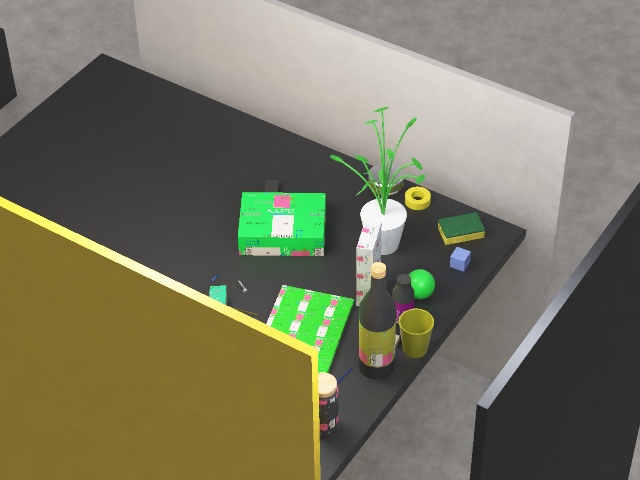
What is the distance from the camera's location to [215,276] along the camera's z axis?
341.8 cm

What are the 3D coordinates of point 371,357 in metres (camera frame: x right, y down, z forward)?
(0.108, 0.245, 3.154)

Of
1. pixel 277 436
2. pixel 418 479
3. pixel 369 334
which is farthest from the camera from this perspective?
pixel 418 479

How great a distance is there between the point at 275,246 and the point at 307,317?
220 millimetres

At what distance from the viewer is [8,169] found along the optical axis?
3.693 meters

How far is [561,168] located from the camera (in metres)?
3.567

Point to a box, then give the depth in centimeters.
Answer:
(367,256), 323.5 centimeters

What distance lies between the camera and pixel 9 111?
199.74 inches

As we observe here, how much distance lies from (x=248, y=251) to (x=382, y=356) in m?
0.480

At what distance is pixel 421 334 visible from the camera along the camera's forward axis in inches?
124.97

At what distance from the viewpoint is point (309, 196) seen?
3.521 m

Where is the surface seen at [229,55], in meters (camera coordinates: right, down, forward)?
(-0.239, -0.487, 3.990)

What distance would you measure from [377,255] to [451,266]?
22.2cm

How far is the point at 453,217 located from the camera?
11.523ft

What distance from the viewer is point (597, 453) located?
11.190 ft

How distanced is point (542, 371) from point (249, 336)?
529mm

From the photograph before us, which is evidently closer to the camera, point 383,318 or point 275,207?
point 383,318

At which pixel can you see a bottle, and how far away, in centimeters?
(403, 296), 323.4 centimeters

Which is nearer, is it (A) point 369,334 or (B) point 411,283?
(A) point 369,334
